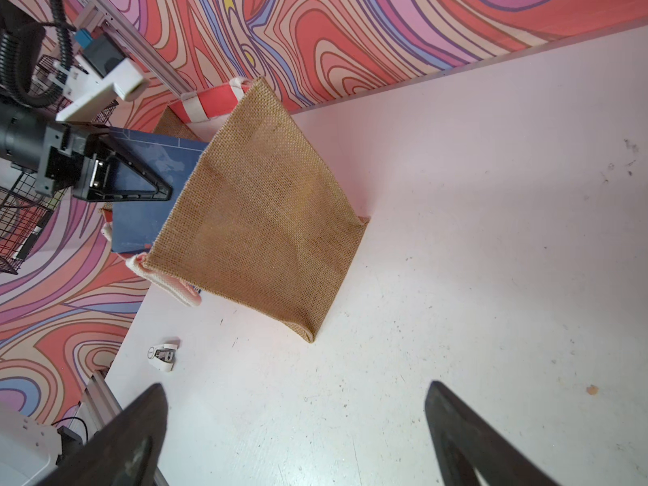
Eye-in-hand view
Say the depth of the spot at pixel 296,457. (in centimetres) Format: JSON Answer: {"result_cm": 33}
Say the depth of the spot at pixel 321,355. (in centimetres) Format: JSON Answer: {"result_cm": 37}
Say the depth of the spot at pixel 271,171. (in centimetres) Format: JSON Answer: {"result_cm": 28}
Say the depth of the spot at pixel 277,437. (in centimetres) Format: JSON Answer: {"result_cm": 35}
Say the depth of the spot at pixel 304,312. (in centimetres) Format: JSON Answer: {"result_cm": 36}
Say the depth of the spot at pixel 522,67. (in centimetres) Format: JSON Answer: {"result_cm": 41}
